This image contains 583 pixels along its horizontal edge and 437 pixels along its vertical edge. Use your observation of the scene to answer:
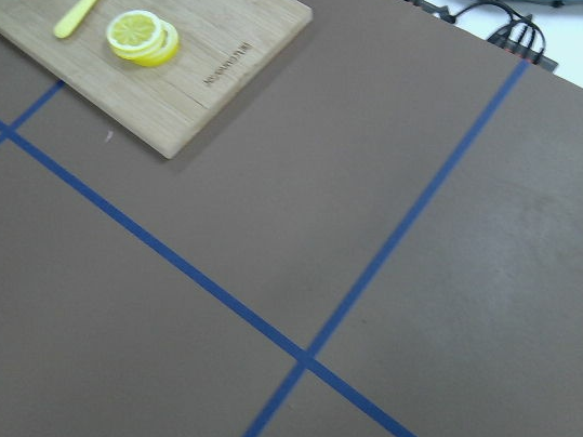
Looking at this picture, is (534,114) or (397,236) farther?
(534,114)

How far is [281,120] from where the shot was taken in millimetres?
522

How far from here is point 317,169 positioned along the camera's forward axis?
1.631ft

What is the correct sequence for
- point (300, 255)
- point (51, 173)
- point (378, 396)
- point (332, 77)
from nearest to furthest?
1. point (378, 396)
2. point (300, 255)
3. point (51, 173)
4. point (332, 77)

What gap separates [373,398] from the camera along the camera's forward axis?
40.7 centimetres

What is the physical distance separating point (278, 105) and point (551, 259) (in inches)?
11.89

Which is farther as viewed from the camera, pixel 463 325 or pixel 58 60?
pixel 58 60

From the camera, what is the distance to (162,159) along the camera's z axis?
0.506 meters

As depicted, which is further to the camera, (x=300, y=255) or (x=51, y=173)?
(x=51, y=173)

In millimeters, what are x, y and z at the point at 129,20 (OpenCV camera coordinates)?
(-176, -215, 542)

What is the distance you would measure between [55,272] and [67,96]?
20.3 centimetres

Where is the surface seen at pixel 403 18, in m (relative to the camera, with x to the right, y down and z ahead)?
(0.128, -0.227, 0.576)

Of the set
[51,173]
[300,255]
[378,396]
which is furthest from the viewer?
[51,173]

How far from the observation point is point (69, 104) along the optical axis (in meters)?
0.540

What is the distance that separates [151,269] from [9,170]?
194 millimetres

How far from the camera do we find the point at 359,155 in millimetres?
503

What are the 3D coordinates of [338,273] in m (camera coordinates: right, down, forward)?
(0.042, 0.049, 0.452)

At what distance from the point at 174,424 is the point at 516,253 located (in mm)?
332

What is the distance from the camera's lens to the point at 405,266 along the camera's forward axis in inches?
17.85

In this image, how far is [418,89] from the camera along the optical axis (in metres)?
0.535

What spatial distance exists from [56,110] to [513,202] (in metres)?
0.477

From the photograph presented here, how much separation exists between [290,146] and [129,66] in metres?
0.198

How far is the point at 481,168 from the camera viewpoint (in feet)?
1.618
